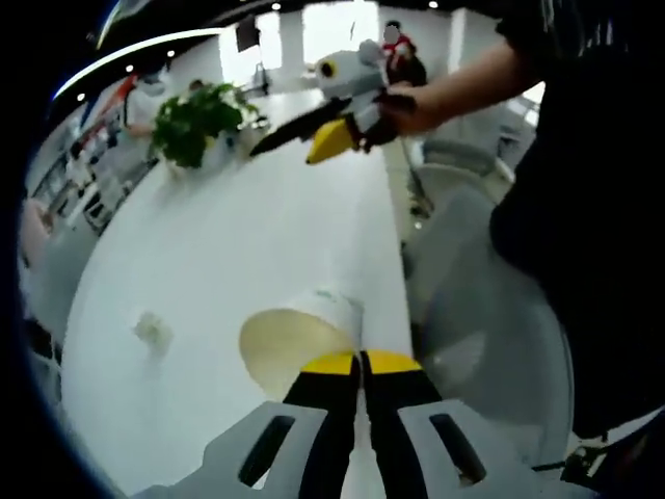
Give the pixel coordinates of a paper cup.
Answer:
(301,335)

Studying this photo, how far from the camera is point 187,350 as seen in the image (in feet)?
0.856

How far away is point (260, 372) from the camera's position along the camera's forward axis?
0.097m

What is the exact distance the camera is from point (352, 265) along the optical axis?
1.192ft

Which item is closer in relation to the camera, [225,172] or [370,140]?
[370,140]

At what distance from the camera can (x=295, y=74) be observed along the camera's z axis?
10.761 ft

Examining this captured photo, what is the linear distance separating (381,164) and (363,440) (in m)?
0.596

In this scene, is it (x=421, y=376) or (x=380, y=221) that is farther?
(x=380, y=221)

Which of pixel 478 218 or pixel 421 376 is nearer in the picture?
pixel 421 376

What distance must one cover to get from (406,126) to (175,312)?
0.492m

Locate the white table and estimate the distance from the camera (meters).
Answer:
(230,250), 0.387 meters

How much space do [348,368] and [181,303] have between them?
397 mm

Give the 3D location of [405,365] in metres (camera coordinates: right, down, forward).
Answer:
(0.023, 0.050, 0.091)

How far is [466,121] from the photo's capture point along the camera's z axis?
1.028 m

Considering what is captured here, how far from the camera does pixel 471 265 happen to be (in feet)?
0.860

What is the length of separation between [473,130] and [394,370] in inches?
55.27

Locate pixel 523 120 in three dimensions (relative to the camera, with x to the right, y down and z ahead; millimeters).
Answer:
(1470, -1195, 1247)

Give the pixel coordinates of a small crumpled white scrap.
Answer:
(153, 331)

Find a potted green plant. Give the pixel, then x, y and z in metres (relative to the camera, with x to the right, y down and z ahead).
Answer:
(198,124), at (-0.442, -0.371, 0.422)

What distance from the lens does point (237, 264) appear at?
365mm

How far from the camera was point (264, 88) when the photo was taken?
5.207 feet
